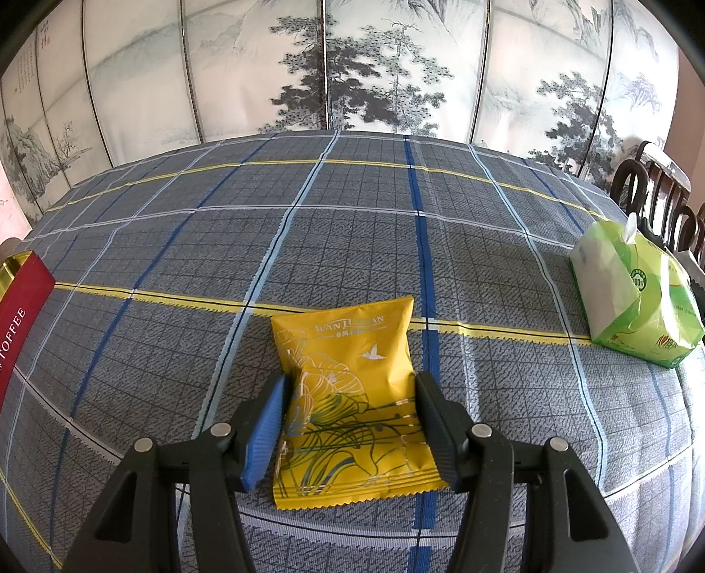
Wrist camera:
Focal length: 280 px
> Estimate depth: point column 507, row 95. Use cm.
65.0 centimetres
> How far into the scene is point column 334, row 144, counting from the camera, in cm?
34.5 centimetres
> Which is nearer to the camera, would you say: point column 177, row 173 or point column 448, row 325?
point column 448, row 325
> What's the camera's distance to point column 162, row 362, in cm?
12.5 centimetres
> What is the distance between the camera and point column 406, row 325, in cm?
12.2 centimetres
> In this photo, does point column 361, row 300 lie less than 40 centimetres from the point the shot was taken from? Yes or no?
yes
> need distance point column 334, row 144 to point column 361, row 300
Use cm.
27.9 centimetres
